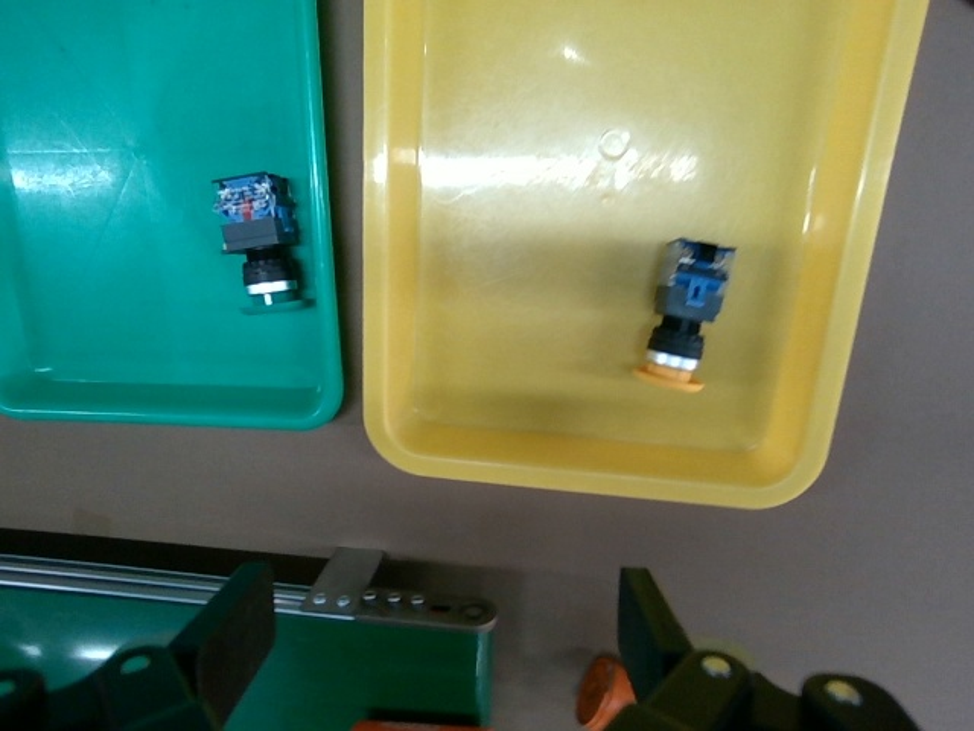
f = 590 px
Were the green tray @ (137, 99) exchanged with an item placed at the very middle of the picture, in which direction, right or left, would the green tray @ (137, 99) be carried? right
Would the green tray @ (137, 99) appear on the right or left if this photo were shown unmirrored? left
